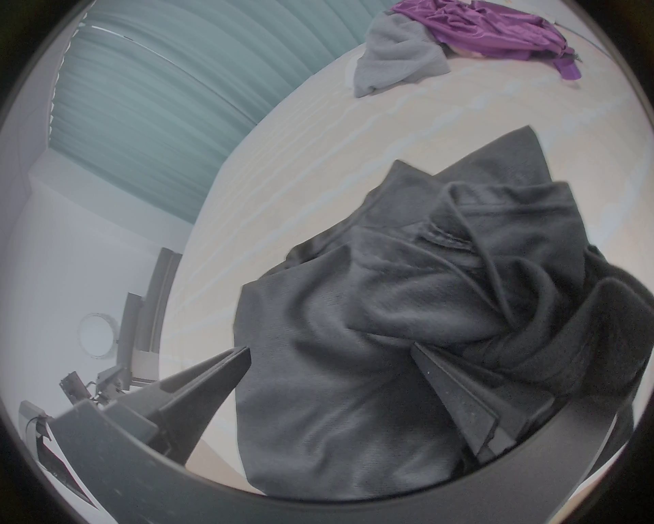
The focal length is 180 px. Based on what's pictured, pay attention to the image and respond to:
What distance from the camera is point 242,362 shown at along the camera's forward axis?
3.13 inches

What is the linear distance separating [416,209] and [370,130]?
145 millimetres

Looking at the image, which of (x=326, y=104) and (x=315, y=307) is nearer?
(x=315, y=307)

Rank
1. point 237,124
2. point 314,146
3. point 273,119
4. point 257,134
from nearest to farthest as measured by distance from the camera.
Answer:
point 314,146
point 273,119
point 257,134
point 237,124

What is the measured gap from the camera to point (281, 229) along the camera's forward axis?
0.689ft

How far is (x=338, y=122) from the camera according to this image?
23.2 centimetres

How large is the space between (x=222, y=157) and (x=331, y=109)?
1.601m

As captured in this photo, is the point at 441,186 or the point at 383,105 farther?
the point at 383,105

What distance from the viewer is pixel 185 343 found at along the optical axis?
0.320 meters

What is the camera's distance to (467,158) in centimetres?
8.7

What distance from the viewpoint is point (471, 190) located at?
0.080 metres

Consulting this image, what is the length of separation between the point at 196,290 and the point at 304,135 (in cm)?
42.5

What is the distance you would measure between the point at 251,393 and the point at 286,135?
0.496 metres

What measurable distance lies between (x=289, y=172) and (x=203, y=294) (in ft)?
0.979

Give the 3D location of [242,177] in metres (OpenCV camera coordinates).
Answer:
(-0.256, -0.255, 0.474)

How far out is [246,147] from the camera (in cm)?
73.7

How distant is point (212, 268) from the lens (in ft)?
1.112

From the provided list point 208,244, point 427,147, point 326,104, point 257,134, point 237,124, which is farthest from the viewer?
point 237,124

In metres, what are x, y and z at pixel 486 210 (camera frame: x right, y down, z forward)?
(0.082, -0.026, 0.069)

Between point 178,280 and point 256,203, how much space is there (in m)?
0.589

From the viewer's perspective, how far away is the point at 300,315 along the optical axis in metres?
0.114

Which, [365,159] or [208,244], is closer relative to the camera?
[365,159]

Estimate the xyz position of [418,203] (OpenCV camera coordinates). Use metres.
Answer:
(0.058, -0.037, 0.100)
